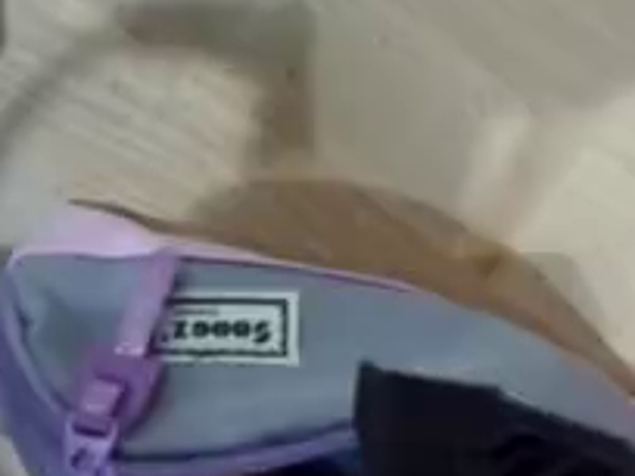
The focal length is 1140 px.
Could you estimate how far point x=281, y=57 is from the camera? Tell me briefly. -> Maybe 32.3 cm.
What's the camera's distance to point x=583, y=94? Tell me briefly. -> It's roughly 33.0 cm from the lens.
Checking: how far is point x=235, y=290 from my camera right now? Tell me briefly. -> 28.7 cm.
